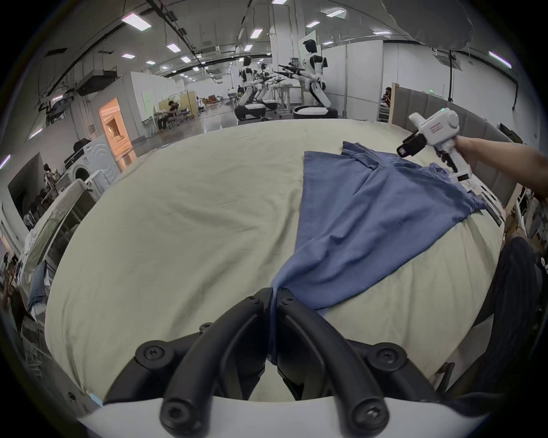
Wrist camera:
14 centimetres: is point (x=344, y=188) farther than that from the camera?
Yep.
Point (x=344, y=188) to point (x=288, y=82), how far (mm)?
~3962 millimetres.
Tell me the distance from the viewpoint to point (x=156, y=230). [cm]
~26.9 centimetres.
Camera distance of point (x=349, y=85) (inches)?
~91.5 inches.
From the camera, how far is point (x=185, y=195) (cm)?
~34.6 centimetres.
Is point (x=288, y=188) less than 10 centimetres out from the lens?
Nope.
